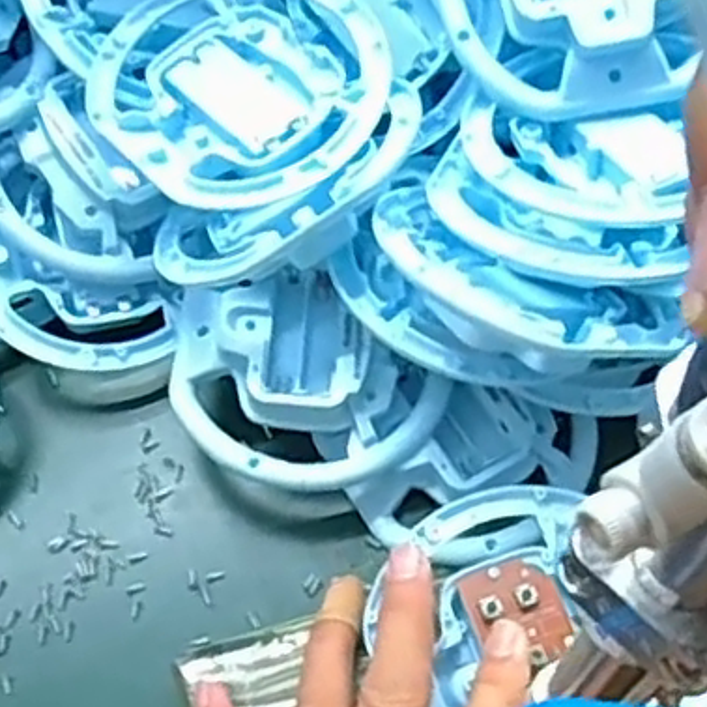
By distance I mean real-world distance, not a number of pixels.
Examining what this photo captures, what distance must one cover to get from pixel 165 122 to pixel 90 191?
0.040m

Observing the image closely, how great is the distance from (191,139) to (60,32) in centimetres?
6.4

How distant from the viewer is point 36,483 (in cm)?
39.8

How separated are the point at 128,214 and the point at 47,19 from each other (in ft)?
0.247

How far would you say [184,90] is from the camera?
0.389 meters

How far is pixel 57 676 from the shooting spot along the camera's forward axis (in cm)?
36.8

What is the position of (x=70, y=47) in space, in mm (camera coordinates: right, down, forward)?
(-104, -112, 395)

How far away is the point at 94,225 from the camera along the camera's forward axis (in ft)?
1.326

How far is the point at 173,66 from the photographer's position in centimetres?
39.3

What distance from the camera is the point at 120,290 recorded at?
0.415 meters

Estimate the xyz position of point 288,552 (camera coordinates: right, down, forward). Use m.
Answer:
(-0.023, 0.072, 0.386)

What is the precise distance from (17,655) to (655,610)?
0.285 metres

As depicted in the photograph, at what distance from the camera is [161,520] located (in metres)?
0.391

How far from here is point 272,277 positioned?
14.97 inches

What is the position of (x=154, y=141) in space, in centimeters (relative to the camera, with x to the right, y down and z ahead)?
(-7.0, -7.5, 38.1)

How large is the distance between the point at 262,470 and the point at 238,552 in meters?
0.038

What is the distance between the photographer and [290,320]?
0.381 meters

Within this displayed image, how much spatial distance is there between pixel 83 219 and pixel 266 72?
88 mm
